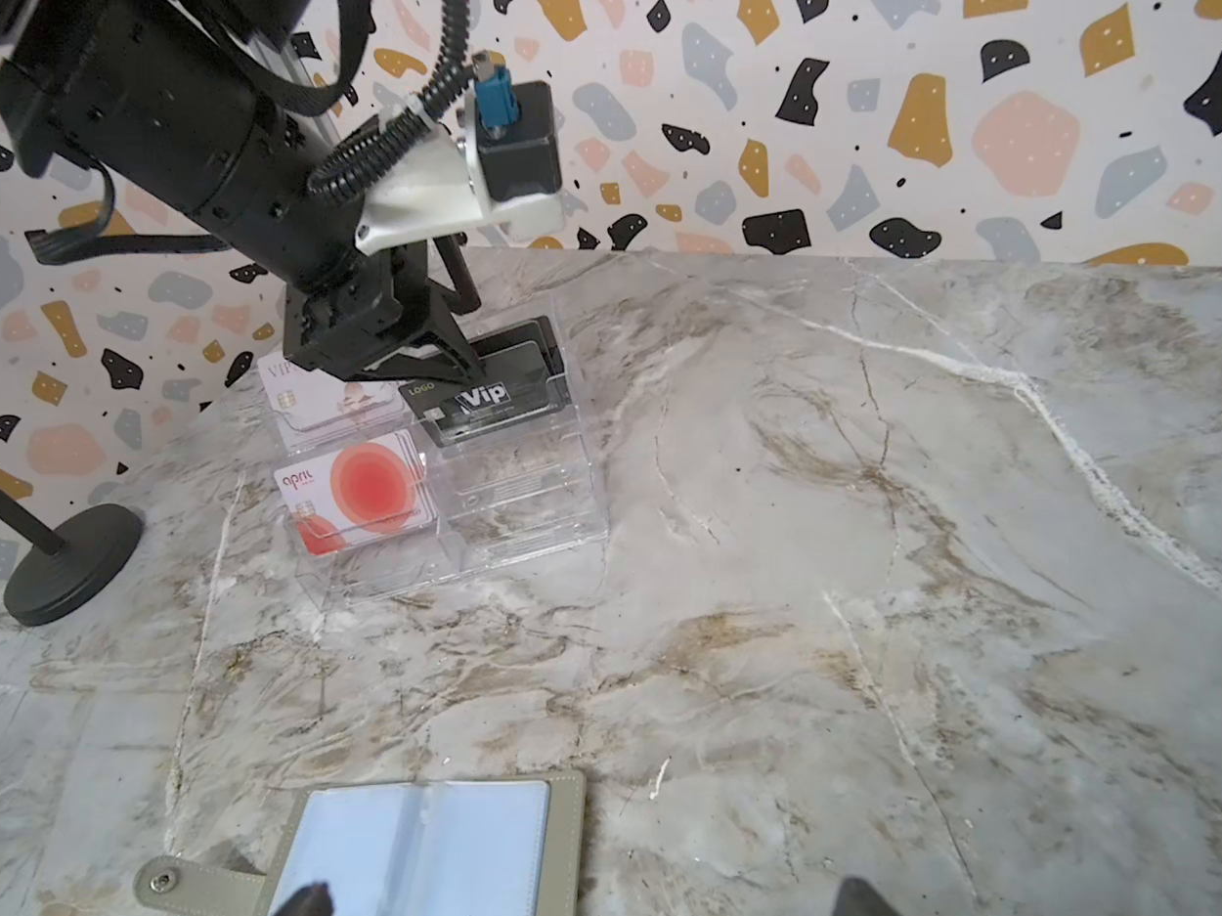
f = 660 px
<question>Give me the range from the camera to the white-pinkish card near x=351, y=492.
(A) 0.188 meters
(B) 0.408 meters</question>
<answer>(B) 0.408 meters</answer>
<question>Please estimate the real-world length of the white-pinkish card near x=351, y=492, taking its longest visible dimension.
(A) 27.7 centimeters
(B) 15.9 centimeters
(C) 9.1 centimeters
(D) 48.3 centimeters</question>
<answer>(C) 9.1 centimeters</answer>
